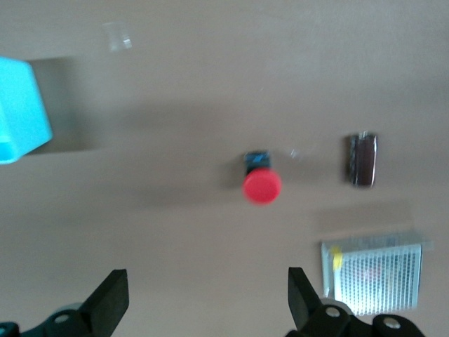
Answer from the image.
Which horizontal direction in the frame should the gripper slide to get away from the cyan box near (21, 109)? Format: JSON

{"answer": "right"}

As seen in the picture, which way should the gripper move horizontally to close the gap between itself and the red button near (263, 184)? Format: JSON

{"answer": "right"}

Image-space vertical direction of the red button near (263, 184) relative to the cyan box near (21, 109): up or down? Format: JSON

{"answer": "down"}

